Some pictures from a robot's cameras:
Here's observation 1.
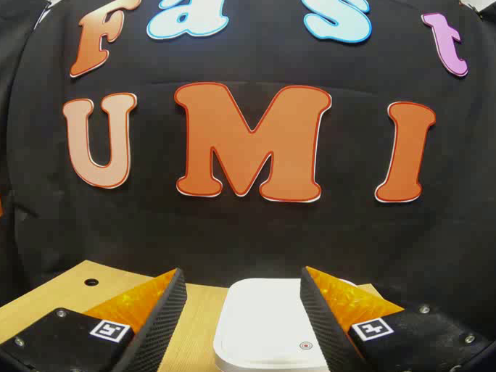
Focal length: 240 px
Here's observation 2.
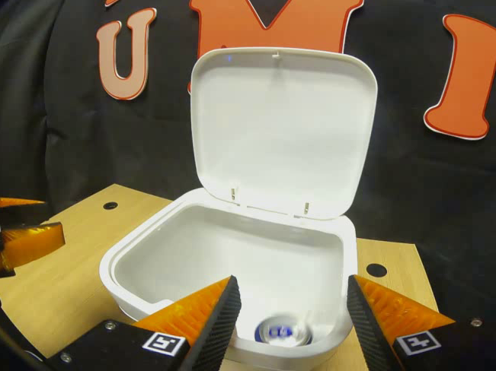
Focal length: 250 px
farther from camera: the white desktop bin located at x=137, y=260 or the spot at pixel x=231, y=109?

spot at pixel x=231, y=109

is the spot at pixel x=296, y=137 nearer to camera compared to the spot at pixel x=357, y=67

No

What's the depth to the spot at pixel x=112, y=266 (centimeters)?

17.3

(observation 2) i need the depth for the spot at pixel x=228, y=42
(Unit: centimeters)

40.5

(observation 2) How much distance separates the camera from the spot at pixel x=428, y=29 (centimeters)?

24.4

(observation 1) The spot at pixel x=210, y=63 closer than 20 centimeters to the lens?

No

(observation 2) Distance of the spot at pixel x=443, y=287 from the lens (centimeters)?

48.6

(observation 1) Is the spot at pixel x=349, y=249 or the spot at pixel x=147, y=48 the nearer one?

spot at pixel x=147, y=48

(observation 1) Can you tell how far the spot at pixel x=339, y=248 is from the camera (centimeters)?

58.6

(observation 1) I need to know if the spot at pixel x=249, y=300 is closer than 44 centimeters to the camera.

Yes

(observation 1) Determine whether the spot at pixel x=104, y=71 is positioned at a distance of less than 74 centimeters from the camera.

Yes

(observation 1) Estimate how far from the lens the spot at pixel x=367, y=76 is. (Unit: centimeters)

42.5

